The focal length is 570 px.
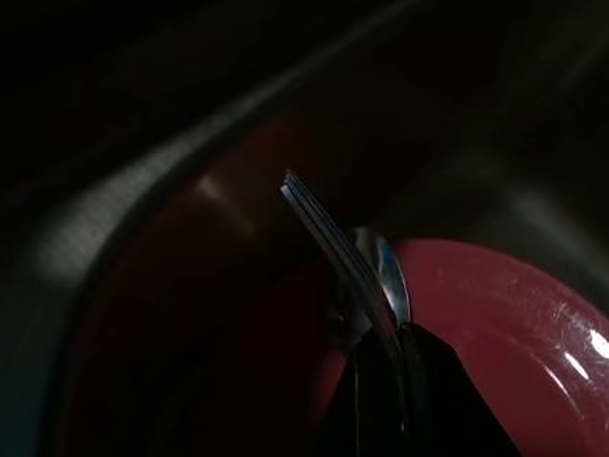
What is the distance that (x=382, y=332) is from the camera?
0.09m

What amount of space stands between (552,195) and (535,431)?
0.18 m

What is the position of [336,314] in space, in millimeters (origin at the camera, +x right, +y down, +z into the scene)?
(14, 37, 237)

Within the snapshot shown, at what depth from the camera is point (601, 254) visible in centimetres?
35.5

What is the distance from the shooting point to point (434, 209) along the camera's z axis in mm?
357

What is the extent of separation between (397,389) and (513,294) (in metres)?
0.20

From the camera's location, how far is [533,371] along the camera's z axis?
250 millimetres

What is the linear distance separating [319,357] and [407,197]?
143 mm

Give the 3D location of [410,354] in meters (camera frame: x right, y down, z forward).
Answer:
(0.017, 0.020, 0.087)

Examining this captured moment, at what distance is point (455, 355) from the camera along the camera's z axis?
89 millimetres

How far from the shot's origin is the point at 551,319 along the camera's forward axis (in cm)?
25.5

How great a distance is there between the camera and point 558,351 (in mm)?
251

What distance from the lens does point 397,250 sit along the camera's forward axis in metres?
0.27

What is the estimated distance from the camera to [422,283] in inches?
10.44

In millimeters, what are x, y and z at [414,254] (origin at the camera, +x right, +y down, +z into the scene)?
(54, 13, 270)
